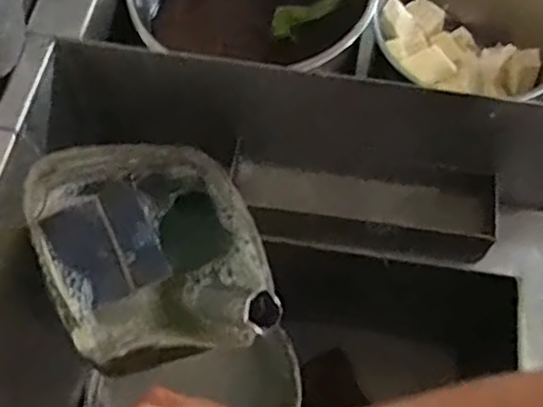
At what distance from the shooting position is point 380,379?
2.397 ft

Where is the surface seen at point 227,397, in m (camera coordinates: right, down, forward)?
(-0.040, 0.174, 0.645)

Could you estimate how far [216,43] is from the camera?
614mm

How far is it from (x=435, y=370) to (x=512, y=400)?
0.323 metres

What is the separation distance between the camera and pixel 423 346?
70.1cm

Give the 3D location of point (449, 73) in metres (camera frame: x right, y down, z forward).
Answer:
(0.148, -0.108, 0.567)

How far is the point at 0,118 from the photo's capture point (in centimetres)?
43.7

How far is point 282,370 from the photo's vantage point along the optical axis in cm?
64.7

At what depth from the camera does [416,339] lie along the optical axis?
70.3 cm

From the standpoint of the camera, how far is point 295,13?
1.899 ft

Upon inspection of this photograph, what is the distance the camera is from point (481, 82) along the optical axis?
57.7cm

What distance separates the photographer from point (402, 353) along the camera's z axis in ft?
2.342

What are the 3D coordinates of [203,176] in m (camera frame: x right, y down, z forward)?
(-0.047, -0.019, 0.478)
